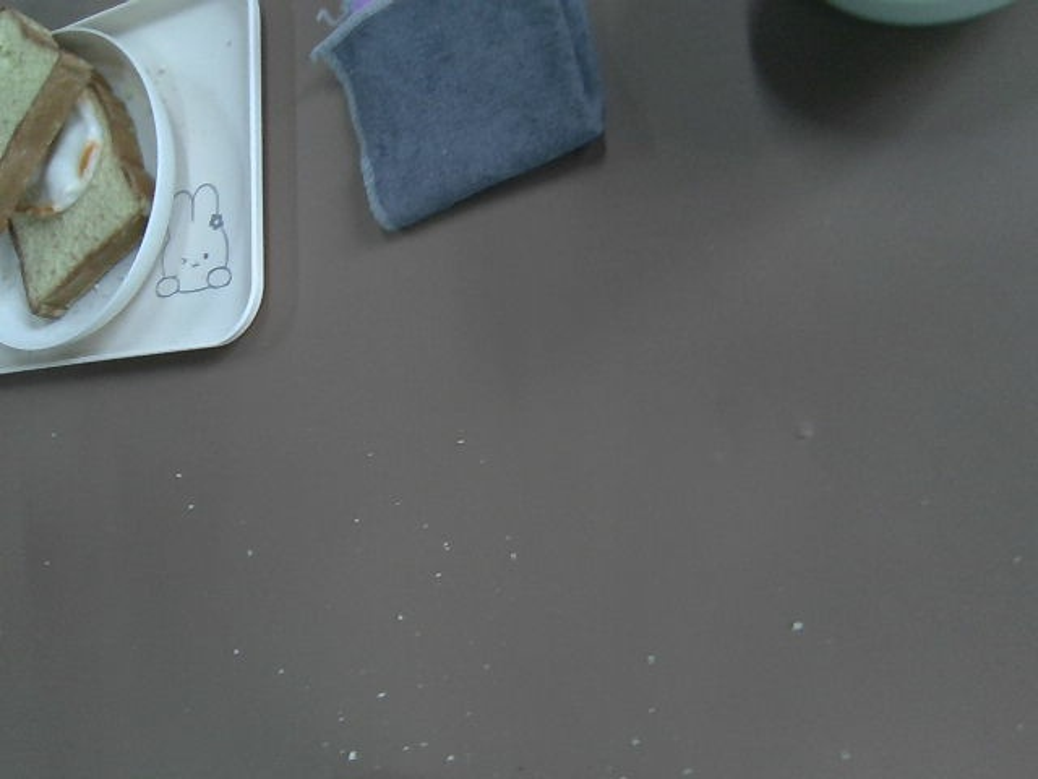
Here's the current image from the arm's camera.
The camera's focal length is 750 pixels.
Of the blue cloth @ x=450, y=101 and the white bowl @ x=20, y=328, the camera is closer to the blue cloth.
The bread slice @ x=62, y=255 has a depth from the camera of 46.3 centimetres.
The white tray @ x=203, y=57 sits 45.1 centimetres from the camera.
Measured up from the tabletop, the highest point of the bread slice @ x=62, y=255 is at 2.2 centimetres.
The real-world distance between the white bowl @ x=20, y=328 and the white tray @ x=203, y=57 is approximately 22.4 centimetres.
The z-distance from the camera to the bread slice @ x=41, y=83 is 43.5 centimetres.
